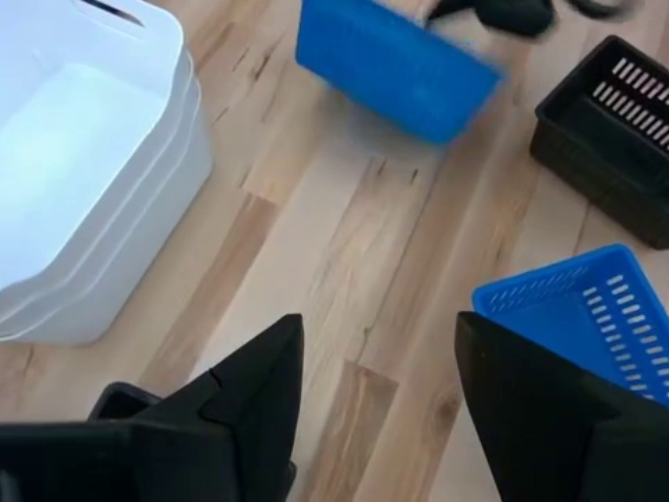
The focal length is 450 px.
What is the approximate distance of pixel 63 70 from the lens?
322mm

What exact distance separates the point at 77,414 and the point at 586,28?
542 mm

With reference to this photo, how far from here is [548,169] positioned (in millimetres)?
374

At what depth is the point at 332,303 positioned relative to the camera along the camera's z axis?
0.325m

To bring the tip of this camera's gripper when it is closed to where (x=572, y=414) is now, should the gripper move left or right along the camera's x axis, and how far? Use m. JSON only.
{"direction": "right", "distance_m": 0.022}

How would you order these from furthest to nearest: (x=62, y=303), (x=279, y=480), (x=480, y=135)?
(x=480, y=135), (x=62, y=303), (x=279, y=480)

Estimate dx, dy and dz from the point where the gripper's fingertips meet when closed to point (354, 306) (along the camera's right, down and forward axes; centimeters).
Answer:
(0.4, 1.9, 21.6)

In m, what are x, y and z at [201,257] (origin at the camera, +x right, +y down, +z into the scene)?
(-0.098, 0.005, 0.334)

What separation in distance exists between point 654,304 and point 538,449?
26.5 centimetres

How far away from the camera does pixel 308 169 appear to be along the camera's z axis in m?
0.364

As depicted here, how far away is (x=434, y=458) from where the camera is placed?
291 mm

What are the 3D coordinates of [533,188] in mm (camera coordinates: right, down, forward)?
(162, -51, 367)

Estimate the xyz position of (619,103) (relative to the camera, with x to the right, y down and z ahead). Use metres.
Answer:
(0.243, -0.125, 0.381)

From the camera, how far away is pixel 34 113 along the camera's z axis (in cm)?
31.7

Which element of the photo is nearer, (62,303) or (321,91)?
(62,303)

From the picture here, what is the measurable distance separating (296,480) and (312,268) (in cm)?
14.2

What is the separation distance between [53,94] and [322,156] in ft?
0.655

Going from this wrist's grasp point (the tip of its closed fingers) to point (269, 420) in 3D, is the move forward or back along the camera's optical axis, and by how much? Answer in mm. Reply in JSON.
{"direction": "back", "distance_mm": 36}

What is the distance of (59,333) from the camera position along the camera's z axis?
26.4cm

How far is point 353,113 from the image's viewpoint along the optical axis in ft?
1.267

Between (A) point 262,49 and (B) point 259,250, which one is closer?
(B) point 259,250

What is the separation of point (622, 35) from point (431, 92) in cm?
28.9

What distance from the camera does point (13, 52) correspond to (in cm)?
29.5

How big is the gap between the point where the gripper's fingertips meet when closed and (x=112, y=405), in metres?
0.201

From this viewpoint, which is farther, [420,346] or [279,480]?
[420,346]

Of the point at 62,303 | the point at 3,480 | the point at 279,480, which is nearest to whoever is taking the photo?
the point at 3,480

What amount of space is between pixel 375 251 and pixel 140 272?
170mm
